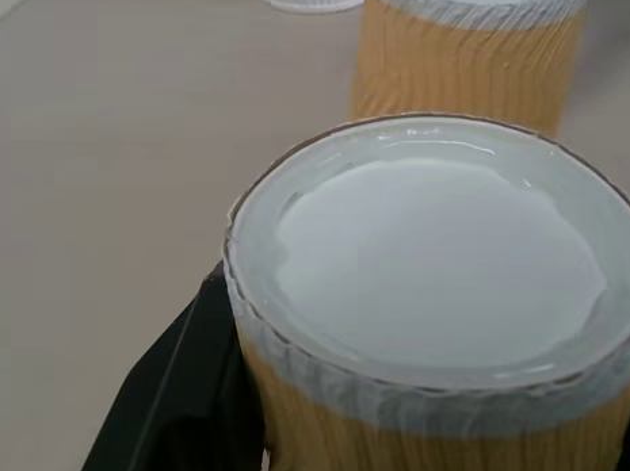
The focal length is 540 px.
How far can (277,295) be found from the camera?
63mm

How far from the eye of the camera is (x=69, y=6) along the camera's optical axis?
0.317 m

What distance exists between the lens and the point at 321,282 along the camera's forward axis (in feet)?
0.210

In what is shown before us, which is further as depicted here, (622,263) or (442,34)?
(442,34)

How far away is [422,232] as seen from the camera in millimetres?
69

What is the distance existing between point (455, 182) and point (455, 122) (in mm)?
10

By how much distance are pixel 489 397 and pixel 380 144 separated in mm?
40

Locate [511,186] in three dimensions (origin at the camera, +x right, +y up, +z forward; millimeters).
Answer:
(27, 7, 72)

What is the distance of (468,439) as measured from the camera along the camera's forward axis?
5.4 cm

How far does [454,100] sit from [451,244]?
0.068 meters

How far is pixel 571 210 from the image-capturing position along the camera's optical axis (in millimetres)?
67

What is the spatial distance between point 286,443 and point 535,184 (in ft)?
0.153

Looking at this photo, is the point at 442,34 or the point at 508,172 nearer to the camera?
the point at 508,172

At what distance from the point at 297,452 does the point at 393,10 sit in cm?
9.9

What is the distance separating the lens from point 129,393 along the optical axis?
0.063m

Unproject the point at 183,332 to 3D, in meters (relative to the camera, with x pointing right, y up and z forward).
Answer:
(-0.017, -0.012, 0.071)

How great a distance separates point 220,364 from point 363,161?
34 mm

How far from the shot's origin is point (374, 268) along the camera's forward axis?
65 mm

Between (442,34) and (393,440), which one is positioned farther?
(442,34)

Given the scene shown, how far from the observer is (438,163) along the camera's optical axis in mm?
76

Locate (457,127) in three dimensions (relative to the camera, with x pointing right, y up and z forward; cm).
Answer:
(2.1, 1.6, 7.7)
